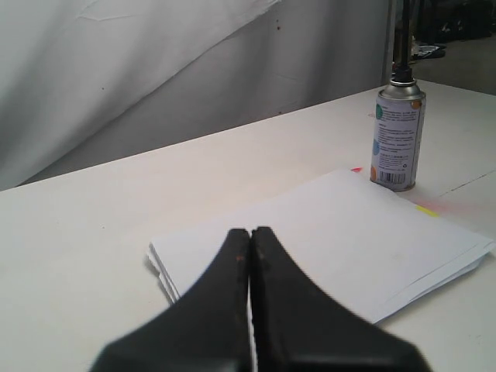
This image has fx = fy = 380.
Which of the image's two halves, right or left, should you print if you want the barcode in the print?
=> Right
Using clock directions with 12 straight ahead, is the barcode nearer 3 o'clock or 9 o'clock for someone in front of the camera facing it?
=> 9 o'clock
